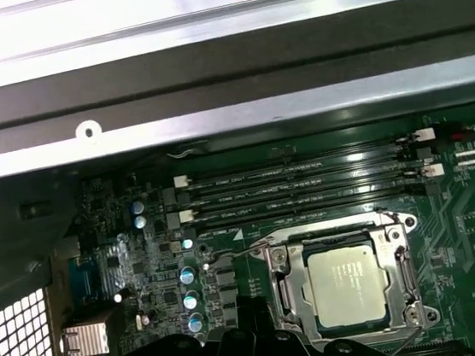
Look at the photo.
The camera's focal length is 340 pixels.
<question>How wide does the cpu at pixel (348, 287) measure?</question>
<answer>About 0.042 metres</answer>
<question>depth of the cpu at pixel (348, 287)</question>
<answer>About 0.195 metres</answer>
